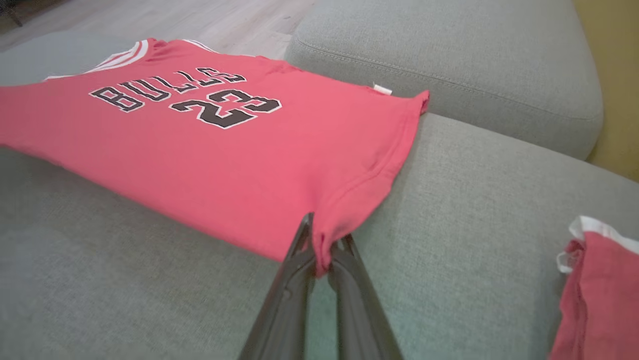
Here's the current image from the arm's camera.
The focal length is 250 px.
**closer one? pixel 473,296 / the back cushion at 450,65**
Pixel 473,296

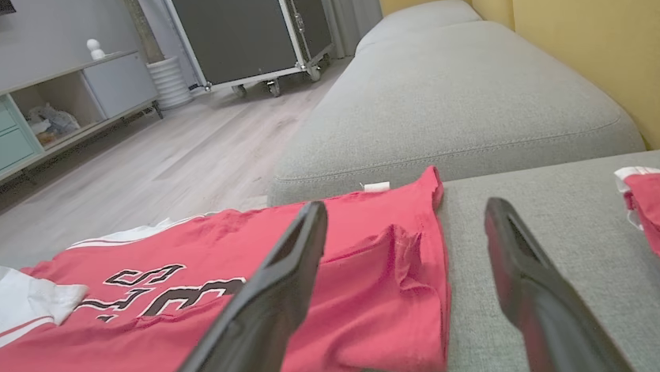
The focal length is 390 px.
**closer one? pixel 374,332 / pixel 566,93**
Pixel 374,332

